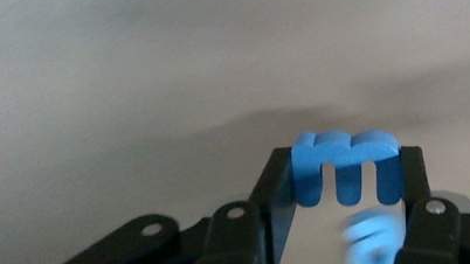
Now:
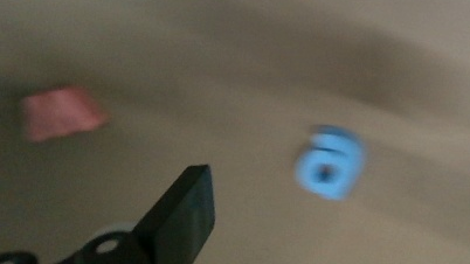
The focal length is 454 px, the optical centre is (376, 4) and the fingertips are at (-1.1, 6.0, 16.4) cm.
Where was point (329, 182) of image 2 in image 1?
out of view
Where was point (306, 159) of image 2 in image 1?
[354, 252]
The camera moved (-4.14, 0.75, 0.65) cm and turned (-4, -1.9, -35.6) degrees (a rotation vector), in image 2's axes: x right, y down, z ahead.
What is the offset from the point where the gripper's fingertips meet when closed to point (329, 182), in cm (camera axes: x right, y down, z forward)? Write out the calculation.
In image 1: out of view, so can't triangulate
Depth ≈ 21.4 cm
Right of the camera = (x - centre x) · depth / focal length = (329 - 376) · 21.4 / 454 = -2.2 cm
Down from the camera = (y - centre y) · depth / focal length = (182 - 4) · 21.4 / 454 = 8.4 cm
Offset = (right, down, depth) - fingertips = (-2.2, 8.4, 21.4) - (-1.1, 6.0, 16.4) = (-1.1, 2.4, 5.0) cm
Between the fingers? no
